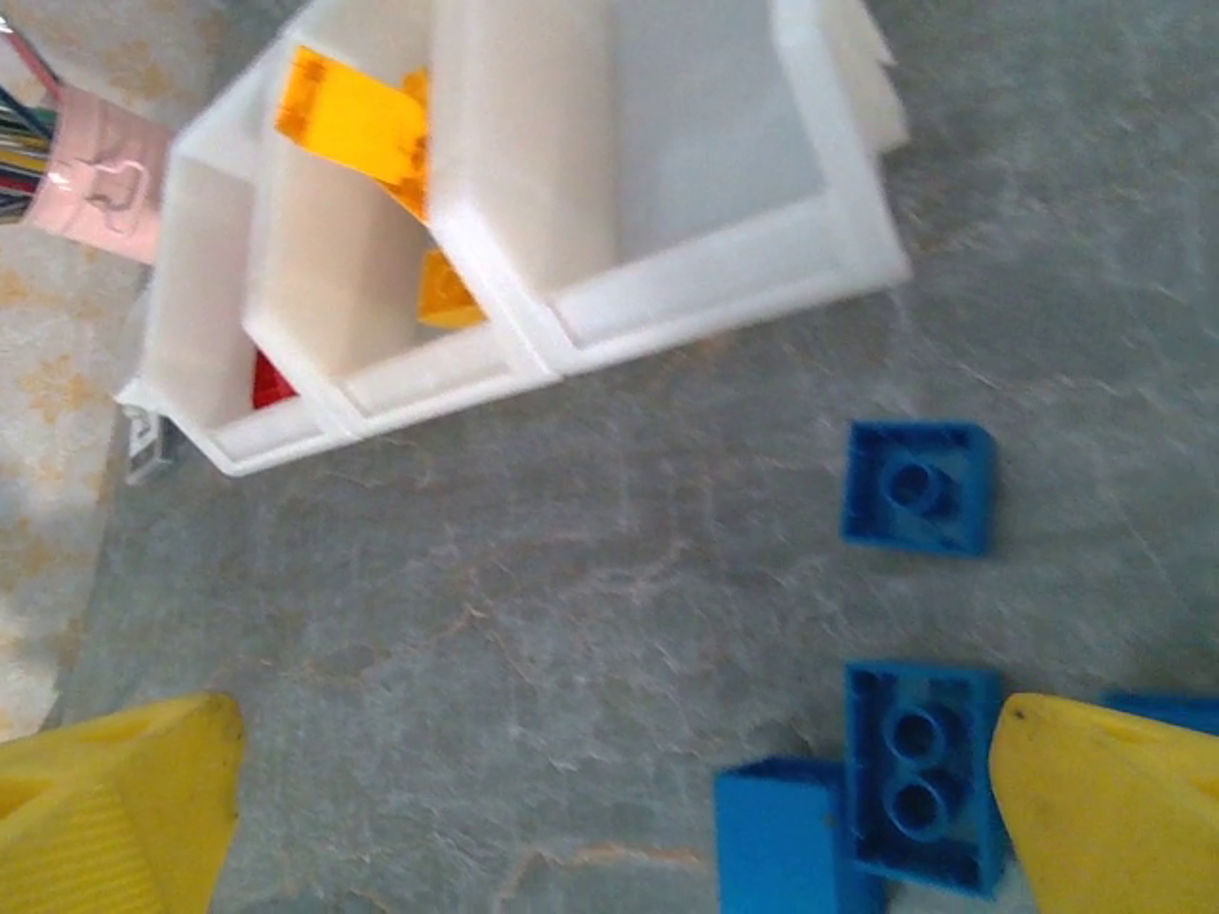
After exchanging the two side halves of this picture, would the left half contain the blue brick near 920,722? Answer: yes
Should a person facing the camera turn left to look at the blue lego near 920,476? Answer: yes
